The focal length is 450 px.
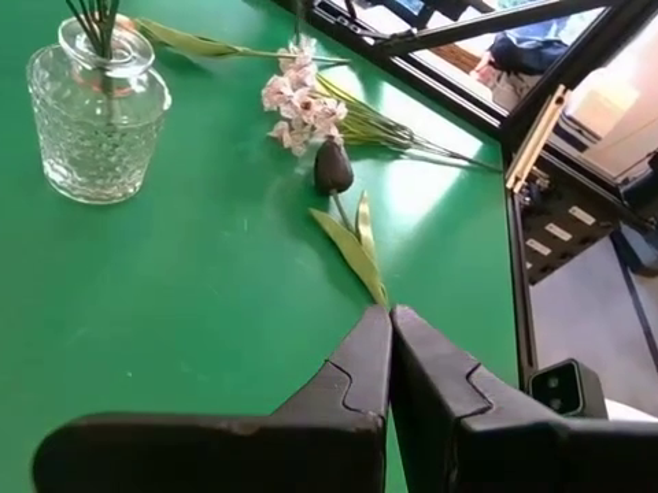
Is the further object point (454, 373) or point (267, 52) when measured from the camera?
point (267, 52)

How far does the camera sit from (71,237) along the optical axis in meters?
0.275

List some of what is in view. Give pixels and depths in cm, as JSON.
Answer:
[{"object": "near-black tulip", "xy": [332, 166], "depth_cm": 39.6}, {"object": "white spray", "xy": [299, 102], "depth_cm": 42.7}]

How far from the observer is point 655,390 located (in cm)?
157.0

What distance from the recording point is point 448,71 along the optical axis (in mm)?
695

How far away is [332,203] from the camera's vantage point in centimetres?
41.3

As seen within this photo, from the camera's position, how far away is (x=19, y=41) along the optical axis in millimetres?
357

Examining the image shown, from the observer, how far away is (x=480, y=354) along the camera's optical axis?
15.07 inches

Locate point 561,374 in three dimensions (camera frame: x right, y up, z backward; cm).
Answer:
(17.4, -9.6, -32.9)

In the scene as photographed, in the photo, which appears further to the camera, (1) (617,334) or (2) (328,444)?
(1) (617,334)

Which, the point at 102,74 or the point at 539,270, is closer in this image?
the point at 102,74

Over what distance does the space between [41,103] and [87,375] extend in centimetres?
15.0

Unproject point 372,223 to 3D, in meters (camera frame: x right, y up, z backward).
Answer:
(0.041, 0.021, -0.423)

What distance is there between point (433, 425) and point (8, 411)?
22.7 centimetres

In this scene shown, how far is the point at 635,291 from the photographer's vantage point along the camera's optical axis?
1.988 metres

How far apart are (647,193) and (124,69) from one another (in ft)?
2.377

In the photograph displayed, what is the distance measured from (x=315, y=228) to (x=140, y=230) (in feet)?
0.467

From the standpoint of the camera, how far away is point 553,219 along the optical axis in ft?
2.304
